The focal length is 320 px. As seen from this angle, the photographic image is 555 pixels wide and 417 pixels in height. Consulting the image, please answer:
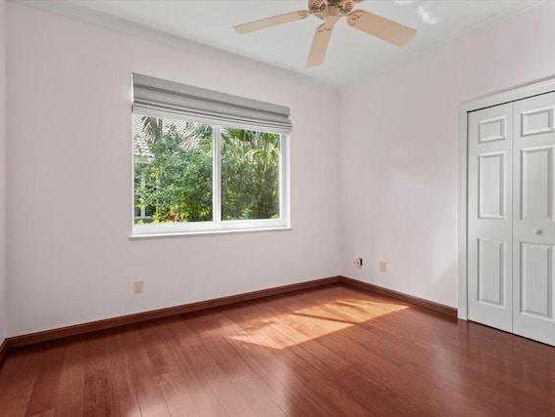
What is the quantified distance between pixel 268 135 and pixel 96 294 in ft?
8.02

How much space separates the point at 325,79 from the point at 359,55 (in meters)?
0.73

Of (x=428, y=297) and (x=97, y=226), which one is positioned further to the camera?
(x=428, y=297)

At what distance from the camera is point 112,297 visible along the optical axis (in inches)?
108

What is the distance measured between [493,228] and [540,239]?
34 centimetres

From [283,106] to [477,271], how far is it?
2663 mm

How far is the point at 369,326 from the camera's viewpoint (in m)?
2.73

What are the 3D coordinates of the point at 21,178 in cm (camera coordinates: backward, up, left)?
(-243, 23, 194)

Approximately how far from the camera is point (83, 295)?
8.63ft

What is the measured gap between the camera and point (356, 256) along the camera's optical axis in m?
4.06

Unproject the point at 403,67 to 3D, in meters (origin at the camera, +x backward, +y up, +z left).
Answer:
(-3.44, 1.54, -1.39)

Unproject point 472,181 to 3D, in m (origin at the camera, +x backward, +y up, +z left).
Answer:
(-2.80, 0.25, -1.76)

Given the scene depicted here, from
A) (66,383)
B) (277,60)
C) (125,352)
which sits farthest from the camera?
(277,60)

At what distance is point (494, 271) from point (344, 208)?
1915mm

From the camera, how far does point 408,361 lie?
2115 millimetres

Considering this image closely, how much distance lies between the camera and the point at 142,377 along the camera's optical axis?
198 cm

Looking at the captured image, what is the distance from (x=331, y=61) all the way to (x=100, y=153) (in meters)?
2.50

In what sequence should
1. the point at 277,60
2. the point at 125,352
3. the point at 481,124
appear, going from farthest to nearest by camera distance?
the point at 277,60, the point at 481,124, the point at 125,352

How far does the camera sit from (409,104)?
11.1 feet

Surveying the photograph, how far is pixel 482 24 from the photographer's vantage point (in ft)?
8.77

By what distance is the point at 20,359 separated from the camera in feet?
7.24

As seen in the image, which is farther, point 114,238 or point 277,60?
point 277,60

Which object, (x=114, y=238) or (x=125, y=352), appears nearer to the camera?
(x=125, y=352)
